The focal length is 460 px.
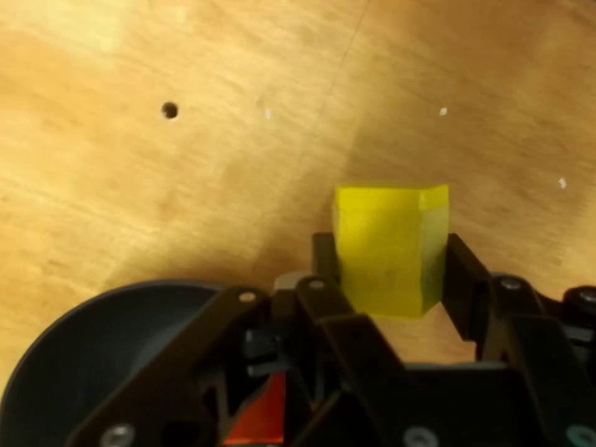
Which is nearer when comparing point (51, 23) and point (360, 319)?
point (360, 319)

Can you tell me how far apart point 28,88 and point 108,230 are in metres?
0.090

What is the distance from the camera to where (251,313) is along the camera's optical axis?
0.363ft

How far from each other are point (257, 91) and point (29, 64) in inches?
5.05

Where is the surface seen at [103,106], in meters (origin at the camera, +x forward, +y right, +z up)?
(0.262, -0.110, 0.066)

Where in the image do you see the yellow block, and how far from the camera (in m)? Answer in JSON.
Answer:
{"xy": [385, 254], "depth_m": 0.149}

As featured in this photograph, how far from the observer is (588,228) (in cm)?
26.8

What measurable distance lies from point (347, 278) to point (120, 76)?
188 mm

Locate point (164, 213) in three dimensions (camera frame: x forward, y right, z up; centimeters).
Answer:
(26.9, -7.8, 0.6)

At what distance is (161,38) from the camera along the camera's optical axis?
0.257 m

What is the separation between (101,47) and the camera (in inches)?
10.17

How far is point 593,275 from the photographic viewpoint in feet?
0.892

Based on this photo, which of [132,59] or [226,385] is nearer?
[226,385]

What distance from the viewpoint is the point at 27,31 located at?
25.8 cm

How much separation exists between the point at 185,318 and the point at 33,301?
93 mm

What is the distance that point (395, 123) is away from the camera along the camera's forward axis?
0.261 m

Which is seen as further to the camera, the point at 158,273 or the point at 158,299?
the point at 158,273

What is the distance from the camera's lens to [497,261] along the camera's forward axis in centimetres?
27.1
